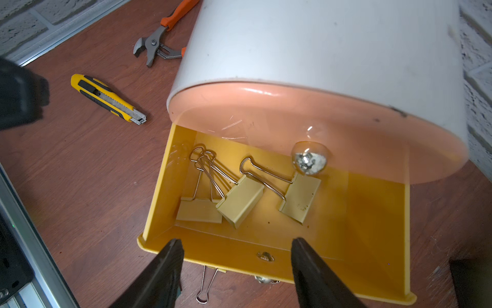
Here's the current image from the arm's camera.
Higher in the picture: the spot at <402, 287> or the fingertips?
The fingertips are higher in the picture.
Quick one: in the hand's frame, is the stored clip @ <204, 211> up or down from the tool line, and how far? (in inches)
The TCP, moving up or down in the end effector's frame to center on the stored clip @ <204, 211>, needs to go 4.2 inches down.
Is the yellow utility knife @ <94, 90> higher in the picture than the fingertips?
Yes.
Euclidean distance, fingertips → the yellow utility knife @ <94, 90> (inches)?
14.3 inches, roughly.
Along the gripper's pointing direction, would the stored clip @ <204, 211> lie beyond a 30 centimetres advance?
No.
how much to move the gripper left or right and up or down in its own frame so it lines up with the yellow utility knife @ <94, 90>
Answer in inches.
Shift 10.2 inches to the left and 1.7 inches up.
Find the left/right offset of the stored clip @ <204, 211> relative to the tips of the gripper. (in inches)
Probably 2.2 inches to the left.
